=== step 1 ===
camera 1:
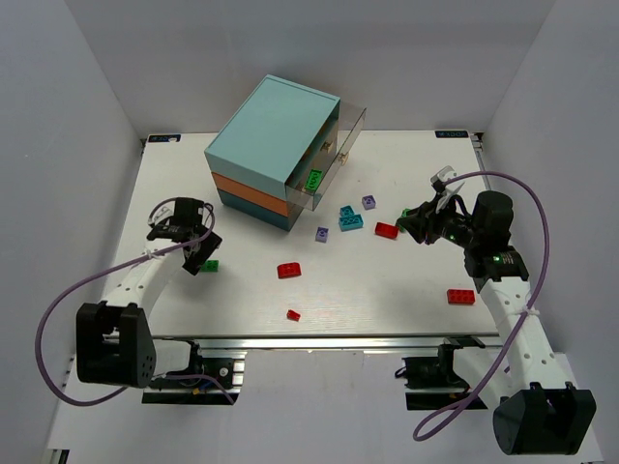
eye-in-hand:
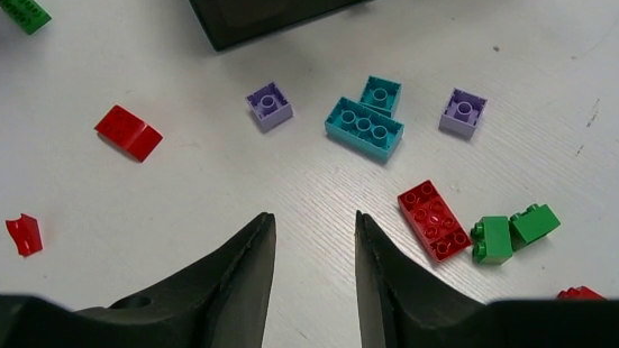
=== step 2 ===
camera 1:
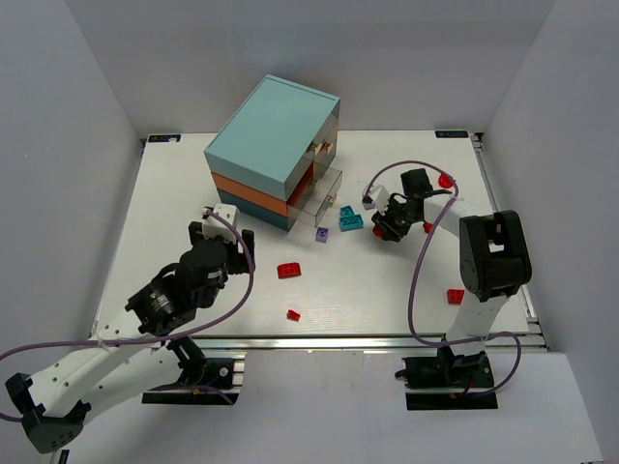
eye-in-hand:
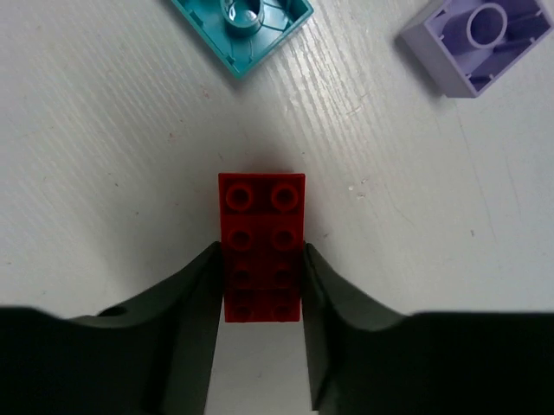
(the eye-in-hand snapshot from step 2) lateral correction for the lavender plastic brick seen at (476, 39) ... right
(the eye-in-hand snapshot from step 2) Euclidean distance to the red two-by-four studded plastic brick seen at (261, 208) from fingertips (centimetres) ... 2.9
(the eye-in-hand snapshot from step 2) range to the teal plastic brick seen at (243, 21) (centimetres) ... 11.1
